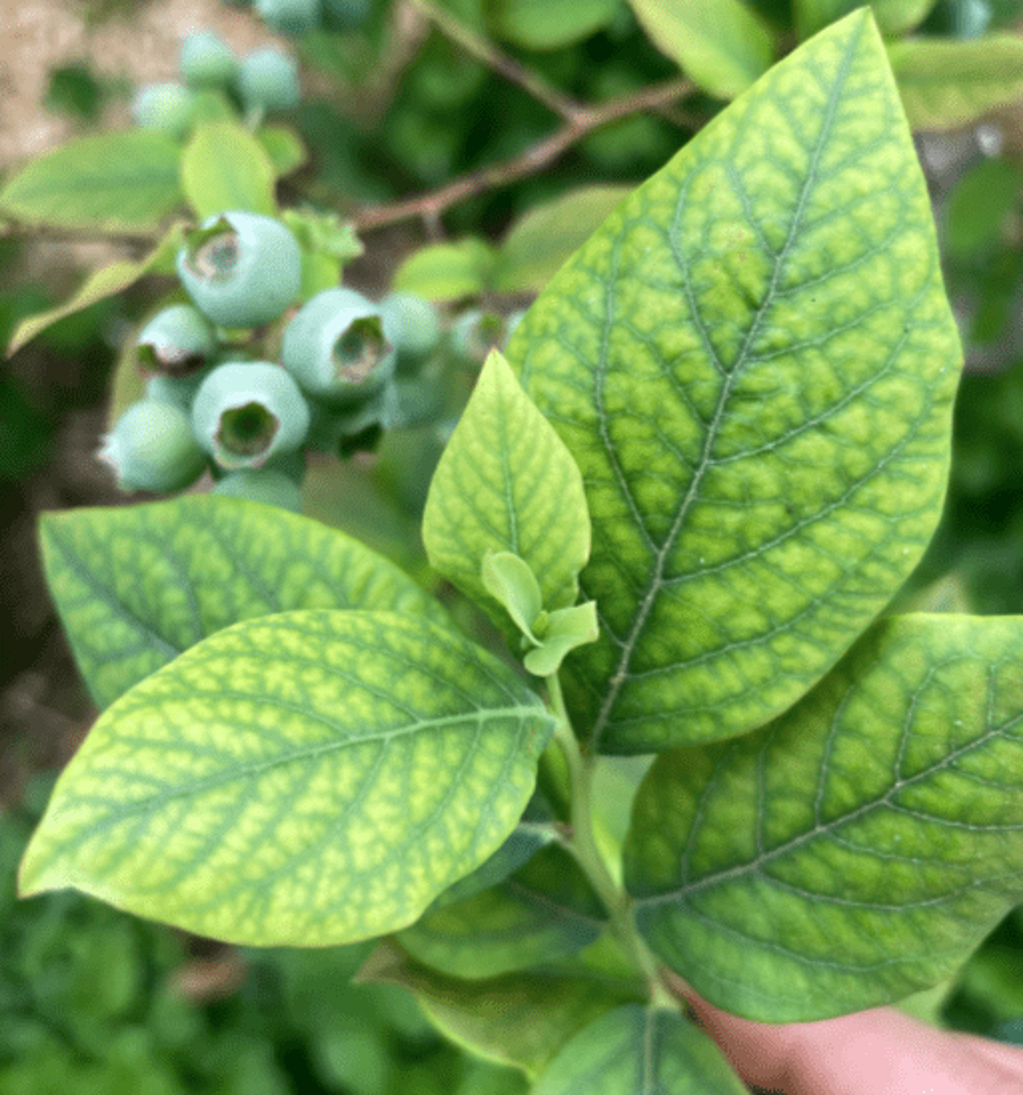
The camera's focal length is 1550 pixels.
Could you tell me whether the green leaf at (754, 402) would fit into a gap 2 centimetres wide? no
Which one's nearer, the green leaf at (754, 402) or the unripe blueberry at (240, 268)? green leaf
Give your best guess for how wide the unripe blueberry at (240, 268) is. Report lengths in centimetres. Digits only. 1.2
